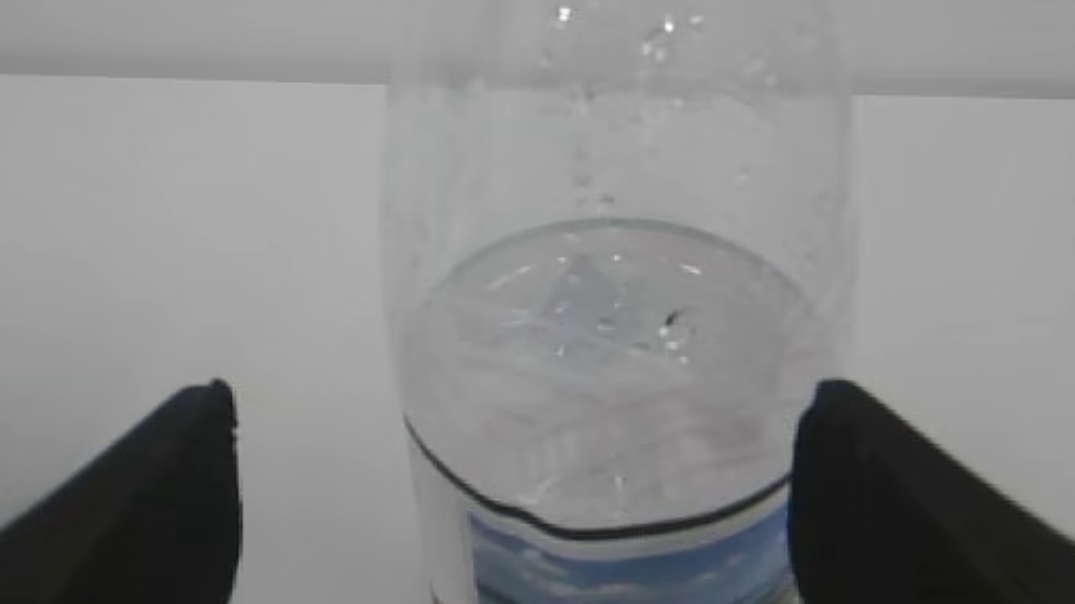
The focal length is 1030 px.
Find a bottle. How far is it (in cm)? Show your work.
Pixel: (619, 197)
Edges: (385, 240), (850, 240)
Size in the image = 850 − 385 = 465 px
Actual size ≈ 16.4 cm
Distance = focal length × actual size / size in the image = 1030 × 16.4 / 465 = 36.3 cm
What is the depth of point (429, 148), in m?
0.42
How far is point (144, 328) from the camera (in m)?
0.34
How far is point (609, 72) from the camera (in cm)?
45.3
